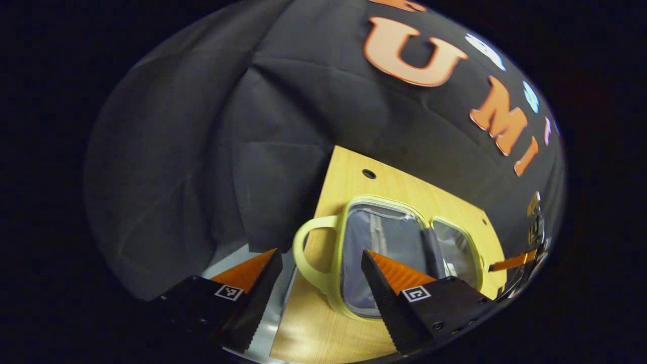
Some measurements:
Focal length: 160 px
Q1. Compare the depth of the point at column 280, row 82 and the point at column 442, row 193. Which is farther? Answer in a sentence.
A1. Of the two, the point at column 280, row 82 and the point at column 442, row 193, the farther is the point at column 442, row 193.

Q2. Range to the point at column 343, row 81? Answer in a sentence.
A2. From the lens, the point at column 343, row 81 is about 17 inches away.

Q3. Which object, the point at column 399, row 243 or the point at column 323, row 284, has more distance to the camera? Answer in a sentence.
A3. Between the point at column 399, row 243 and the point at column 323, row 284, the more distant from the lens is the point at column 399, row 243.

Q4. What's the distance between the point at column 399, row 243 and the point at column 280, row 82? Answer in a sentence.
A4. The point at column 280, row 82 lies at a distance from the point at column 399, row 243 of about 25 inches.

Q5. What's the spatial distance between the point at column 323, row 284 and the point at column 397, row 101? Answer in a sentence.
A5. The Euclidean distance from the point at column 323, row 284 to the point at column 397, row 101 measures 24 inches.

